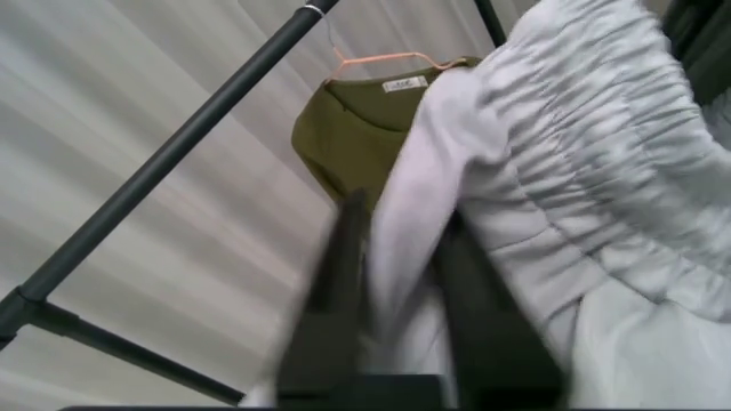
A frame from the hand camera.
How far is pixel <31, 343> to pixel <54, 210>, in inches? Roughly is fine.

13

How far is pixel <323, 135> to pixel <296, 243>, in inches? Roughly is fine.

27

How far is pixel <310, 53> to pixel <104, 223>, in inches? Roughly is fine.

32

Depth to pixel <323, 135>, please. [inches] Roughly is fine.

23

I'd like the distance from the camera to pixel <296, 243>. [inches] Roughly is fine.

47

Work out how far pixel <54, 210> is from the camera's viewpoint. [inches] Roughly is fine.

33

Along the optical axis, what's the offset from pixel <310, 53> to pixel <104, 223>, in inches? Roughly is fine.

-26

